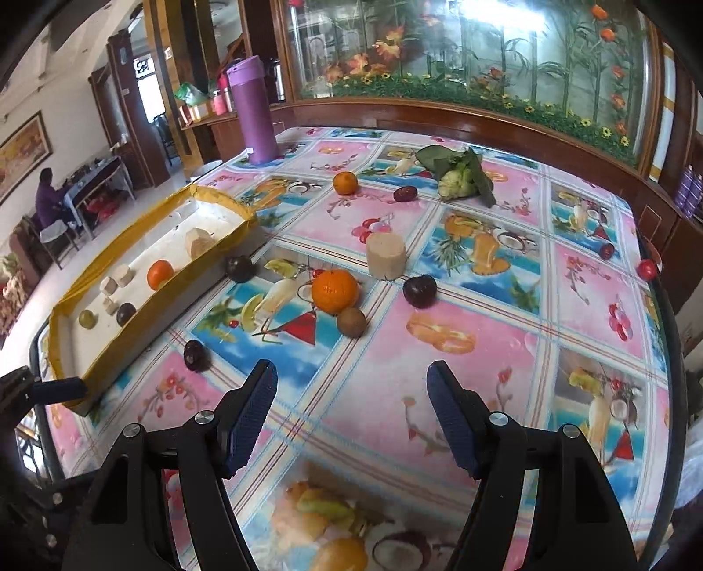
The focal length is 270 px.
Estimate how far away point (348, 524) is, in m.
0.111
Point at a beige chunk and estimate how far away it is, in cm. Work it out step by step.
Pixel: (384, 251)
Opposite edges: (385, 233), (385, 280)
Apparent span = 280 − 233 = 47 px
Real span ≈ 3.9 cm
Distance = focal length × real span ÷ apparent span = 270 × 3.9 ÷ 47 = 22.4 cm
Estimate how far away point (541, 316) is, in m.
0.187
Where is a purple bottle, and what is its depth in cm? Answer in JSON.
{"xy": [245, 76], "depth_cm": 32.9}
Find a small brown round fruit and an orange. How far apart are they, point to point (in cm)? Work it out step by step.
Small brown round fruit: pixel (352, 324), depth ≈ 18.5 cm
Orange: pixel (335, 288), depth ≈ 19.2 cm
Difference in the image plane ≈ 2.8 cm
Depth difference = 19.2 − 18.5 = 0.7 cm
Straight-line distance = √(difference in the image plane² + depth difference²) = √(2.8² + 0.7²) = 2.9 cm
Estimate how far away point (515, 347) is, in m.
0.173
